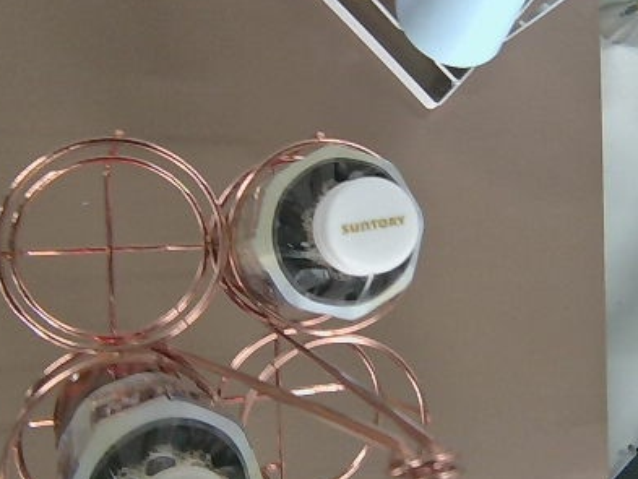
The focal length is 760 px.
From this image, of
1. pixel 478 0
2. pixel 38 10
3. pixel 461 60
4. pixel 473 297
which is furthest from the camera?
pixel 473 297

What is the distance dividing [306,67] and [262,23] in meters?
0.043

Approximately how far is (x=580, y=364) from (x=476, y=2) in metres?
0.305

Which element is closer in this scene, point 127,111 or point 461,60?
point 461,60

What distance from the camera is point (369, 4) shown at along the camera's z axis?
0.559 metres

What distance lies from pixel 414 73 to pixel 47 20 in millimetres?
253

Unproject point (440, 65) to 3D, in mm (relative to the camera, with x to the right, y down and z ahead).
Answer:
(92, -131, 564)

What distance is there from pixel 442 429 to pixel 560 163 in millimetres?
231

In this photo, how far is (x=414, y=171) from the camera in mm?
563

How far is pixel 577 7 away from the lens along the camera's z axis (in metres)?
0.608

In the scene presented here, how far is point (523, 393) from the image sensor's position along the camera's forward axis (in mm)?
571

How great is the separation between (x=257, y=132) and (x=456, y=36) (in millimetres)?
158

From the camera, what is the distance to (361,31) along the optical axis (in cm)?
55.6

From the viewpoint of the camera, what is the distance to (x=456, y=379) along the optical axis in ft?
1.834

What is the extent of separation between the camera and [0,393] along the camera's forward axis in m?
0.485

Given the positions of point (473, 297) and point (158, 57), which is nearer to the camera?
point (158, 57)

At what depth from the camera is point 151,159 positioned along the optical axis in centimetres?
51.7

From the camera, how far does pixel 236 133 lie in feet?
1.747

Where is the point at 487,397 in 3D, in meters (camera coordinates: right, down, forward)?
(0.128, 0.120, 0.564)

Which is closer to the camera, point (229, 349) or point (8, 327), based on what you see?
point (8, 327)

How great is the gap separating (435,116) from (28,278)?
0.305 meters

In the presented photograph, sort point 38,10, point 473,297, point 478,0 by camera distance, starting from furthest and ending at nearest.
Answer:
point 473,297 → point 38,10 → point 478,0

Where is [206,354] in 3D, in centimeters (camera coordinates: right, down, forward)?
(-7.5, 7.8, 51.7)
